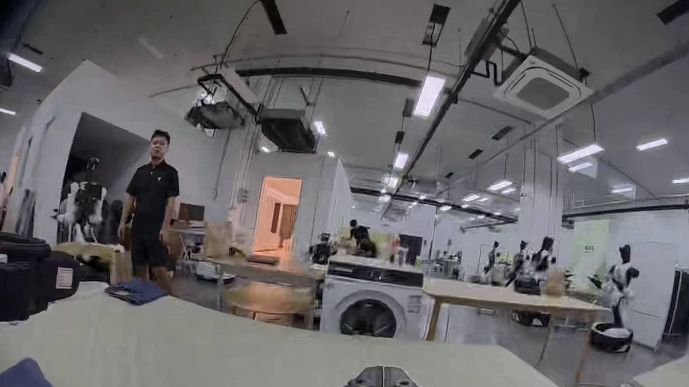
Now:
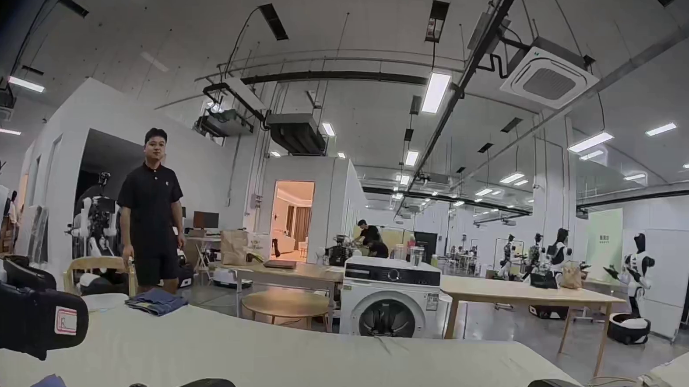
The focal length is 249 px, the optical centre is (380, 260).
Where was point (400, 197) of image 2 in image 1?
[387, 199]
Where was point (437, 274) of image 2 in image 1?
[420, 276]
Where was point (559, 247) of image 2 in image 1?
[544, 255]
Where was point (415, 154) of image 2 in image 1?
[404, 156]
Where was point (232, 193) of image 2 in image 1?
[219, 186]
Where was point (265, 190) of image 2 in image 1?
[252, 185]
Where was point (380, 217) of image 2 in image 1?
[366, 219]
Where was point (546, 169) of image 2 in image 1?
[535, 178]
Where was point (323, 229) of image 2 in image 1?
[308, 227]
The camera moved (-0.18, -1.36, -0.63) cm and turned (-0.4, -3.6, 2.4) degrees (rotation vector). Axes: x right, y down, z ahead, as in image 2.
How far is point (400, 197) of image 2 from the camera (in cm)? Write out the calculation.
In image 1: (387, 199)
Lens distortion: small
Without the rotation = (387, 199) rotated by (0.4, 3.6, -2.4) degrees = (400, 196)
Shift in y = 196 - 197 = -1 px, too small to triangulate
Depth by eye ~ 817.4 cm
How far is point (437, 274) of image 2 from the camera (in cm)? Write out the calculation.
In image 1: (420, 276)
Lens distortion: small
Without the rotation = (420, 276) rotated by (0.4, 3.6, -2.4) degrees = (437, 272)
Shift in y = 272 - 274 = -2 px, too small to triangulate
Depth by eye ~ 146.8 cm
